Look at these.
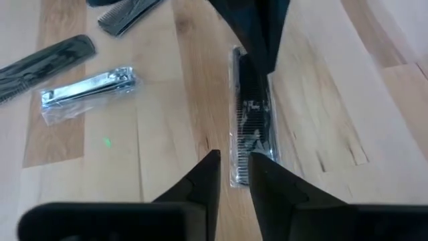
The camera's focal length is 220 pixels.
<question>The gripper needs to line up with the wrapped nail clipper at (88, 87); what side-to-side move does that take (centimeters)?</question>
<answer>left 11.8 centimetres</answer>
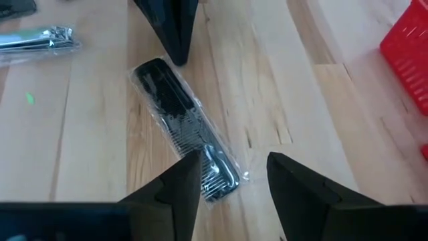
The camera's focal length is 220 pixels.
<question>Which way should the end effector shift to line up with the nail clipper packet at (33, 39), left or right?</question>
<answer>left</answer>
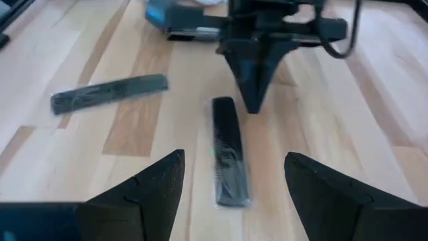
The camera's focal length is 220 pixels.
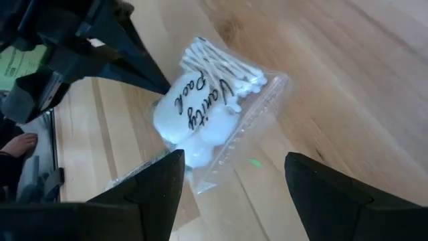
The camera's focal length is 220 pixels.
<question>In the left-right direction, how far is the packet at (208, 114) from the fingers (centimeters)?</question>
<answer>left 1.5 centimetres</answer>
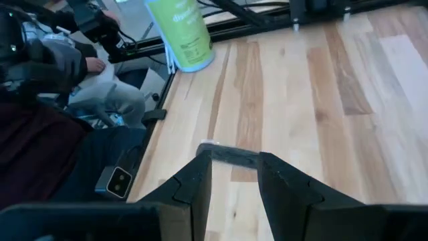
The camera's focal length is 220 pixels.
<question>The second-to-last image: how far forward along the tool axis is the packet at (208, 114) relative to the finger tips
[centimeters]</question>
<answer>around 4.4 centimetres</answer>
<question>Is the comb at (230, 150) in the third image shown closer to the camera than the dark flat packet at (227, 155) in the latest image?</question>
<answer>yes</answer>
